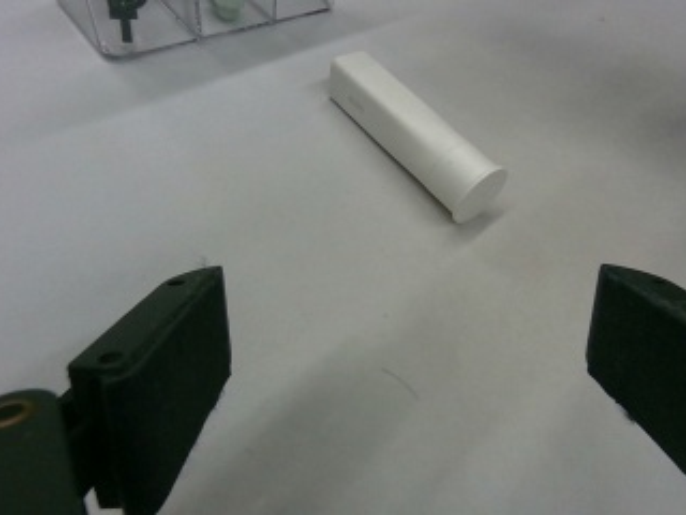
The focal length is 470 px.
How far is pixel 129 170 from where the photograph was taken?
17.4 cm

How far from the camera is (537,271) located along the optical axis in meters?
0.176

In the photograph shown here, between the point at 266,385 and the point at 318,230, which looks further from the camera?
the point at 318,230

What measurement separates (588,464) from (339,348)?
0.272 feet

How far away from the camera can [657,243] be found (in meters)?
0.195

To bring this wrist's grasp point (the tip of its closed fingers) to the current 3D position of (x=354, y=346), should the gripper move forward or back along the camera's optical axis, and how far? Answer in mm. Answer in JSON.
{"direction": "forward", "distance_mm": 34}

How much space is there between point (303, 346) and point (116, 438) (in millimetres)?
83

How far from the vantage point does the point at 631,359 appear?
3.15 inches

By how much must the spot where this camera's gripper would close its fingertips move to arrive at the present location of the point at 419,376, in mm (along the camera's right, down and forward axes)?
(7, 30, 31)

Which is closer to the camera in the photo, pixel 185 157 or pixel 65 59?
pixel 185 157

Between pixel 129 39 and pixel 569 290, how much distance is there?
0.686 ft

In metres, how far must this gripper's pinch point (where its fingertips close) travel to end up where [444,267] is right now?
0.061

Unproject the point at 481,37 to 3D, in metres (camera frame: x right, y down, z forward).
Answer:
(0.083, -0.132, 0.274)

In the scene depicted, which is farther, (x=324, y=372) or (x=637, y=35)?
(x=637, y=35)

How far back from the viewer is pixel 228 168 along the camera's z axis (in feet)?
0.597

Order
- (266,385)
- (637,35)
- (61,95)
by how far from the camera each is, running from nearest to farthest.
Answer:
(266,385), (61,95), (637,35)

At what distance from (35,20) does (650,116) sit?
1.041 feet

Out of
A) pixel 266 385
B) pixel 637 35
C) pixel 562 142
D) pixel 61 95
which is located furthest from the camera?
pixel 637 35

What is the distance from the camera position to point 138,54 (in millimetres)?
213

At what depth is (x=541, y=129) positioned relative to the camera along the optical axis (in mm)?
230

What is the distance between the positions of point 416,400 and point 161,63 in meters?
0.181

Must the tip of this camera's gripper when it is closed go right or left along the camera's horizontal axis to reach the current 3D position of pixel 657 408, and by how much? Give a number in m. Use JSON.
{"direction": "right", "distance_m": 0.036}

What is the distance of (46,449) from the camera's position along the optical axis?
0.054 meters

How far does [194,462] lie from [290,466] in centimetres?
2.5

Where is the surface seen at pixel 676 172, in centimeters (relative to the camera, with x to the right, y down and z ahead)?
(17.2, -4.4, 22.7)

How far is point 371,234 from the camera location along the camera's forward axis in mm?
174

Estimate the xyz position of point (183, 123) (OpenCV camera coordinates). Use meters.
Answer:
(-0.064, -0.054, 0.193)
